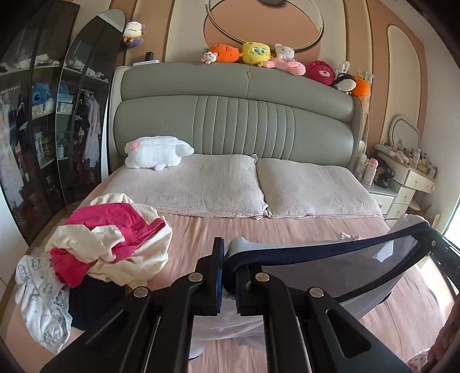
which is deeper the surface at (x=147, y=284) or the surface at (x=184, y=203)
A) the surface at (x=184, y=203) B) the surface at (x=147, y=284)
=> A
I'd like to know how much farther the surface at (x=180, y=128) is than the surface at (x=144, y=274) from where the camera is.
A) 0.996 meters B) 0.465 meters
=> B
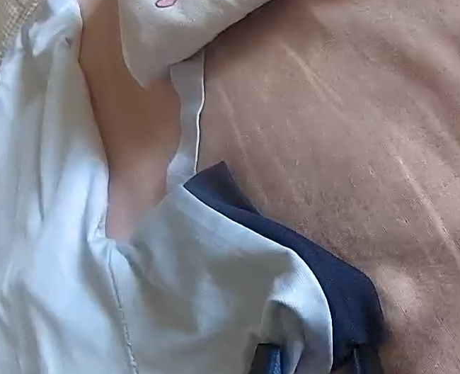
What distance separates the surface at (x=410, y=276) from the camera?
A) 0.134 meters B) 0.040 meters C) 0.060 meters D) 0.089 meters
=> D
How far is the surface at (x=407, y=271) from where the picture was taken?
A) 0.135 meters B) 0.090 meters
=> B
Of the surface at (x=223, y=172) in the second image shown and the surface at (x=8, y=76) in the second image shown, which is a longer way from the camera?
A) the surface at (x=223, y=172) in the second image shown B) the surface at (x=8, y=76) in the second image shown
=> B
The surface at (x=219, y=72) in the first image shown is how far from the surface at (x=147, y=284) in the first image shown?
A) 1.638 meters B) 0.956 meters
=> B
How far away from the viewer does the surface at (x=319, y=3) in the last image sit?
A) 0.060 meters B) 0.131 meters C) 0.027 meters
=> B
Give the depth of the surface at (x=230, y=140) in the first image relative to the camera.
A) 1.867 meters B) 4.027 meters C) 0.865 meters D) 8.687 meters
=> C
